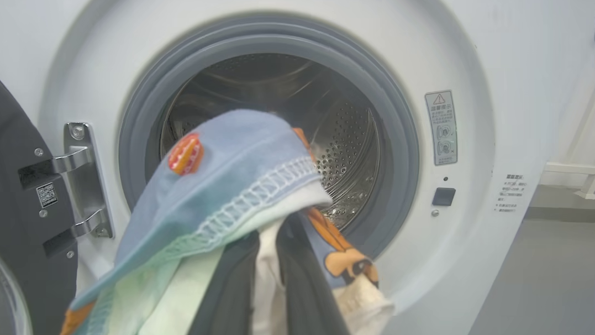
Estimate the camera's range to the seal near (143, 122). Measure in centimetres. 24.7 cm
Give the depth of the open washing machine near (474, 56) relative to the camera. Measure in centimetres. 24.2 cm
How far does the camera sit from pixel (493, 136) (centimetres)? 27.2 cm
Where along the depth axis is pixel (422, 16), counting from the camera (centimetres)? 23.2 cm
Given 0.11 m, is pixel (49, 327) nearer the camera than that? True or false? false
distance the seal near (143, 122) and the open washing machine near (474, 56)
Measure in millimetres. 304 mm
